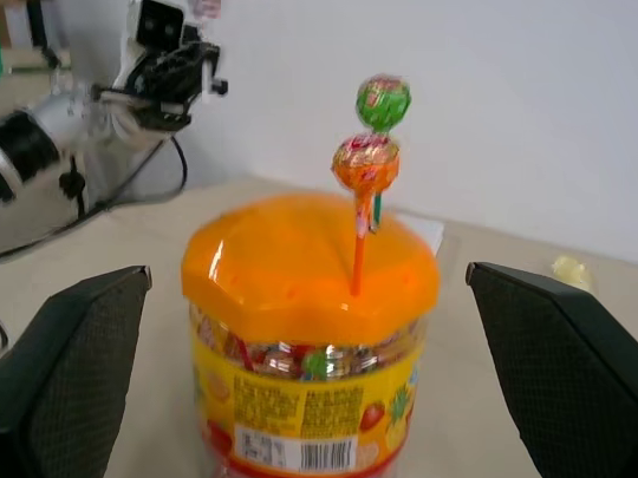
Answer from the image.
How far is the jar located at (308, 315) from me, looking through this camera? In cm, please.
17.5 centimetres.
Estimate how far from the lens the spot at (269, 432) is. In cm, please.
19.6 centimetres.
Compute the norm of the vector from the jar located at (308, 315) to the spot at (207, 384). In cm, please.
6.7 centimetres.
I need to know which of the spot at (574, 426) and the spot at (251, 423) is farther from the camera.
The spot at (251, 423).
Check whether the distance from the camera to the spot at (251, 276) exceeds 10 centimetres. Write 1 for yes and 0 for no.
1
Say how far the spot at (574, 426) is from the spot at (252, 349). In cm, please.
13.2 centimetres.
